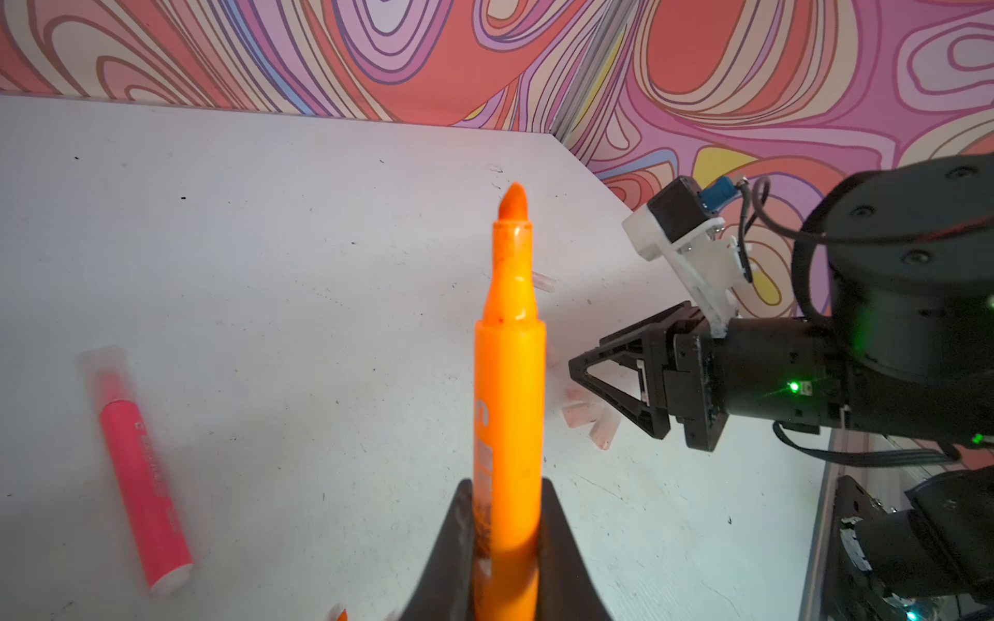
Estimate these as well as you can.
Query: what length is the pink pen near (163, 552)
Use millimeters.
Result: Around 143 mm.
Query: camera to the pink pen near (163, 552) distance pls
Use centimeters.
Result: Around 16.6 cm.
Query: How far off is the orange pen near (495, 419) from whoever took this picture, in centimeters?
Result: Around 6.5 cm.
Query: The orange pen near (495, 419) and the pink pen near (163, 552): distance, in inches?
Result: Around 8.3 in.
